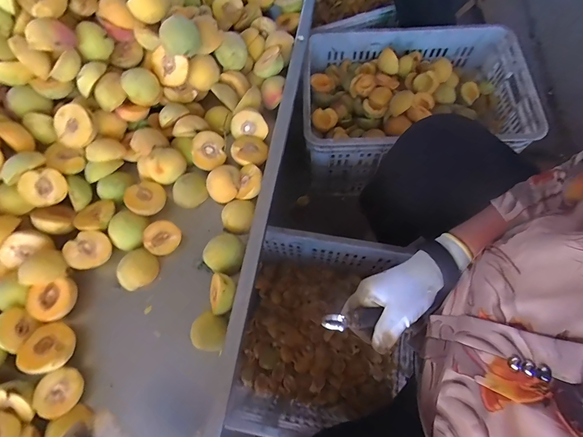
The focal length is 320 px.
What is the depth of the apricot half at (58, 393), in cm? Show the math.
Edges: (57, 369), (57, 418)
Real size ~ 6.6 cm
Apparent size = 418 - 369 = 49 px
Distance = focal length * real size / apparent size = 320 * 6.6 / 49 = 43.1 cm
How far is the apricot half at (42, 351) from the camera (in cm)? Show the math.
Edges: (18, 349), (75, 349)
Real size ~ 7.9 cm
Apparent size = 75 - 18 = 57 px
Distance = focal length * real size / apparent size = 320 * 7.9 / 57 = 44.4 cm
